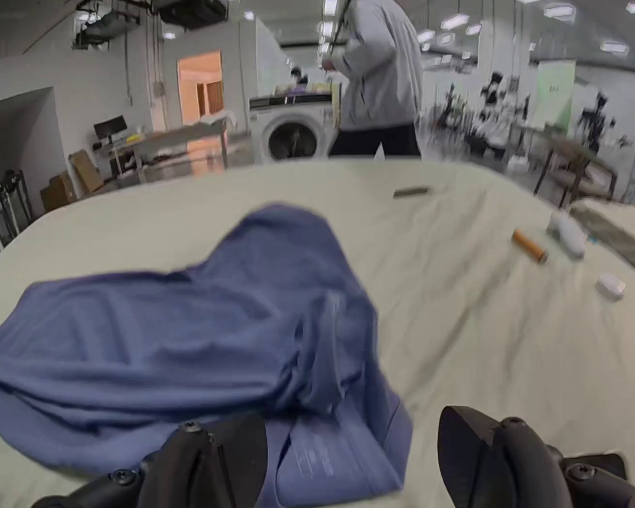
**Give the depth of the spot at pixel (259,323) relative to the camera.**
247 mm

**I'd like the distance from the camera to the spot at pixel (290,137).**
2020 mm

**The spot at pixel (302,191) vs the spot at pixel (296,307): is the first one nearer the camera? Return a boolean.**
false

**Depth to the spot at pixel (185,92), please.**
5776 mm

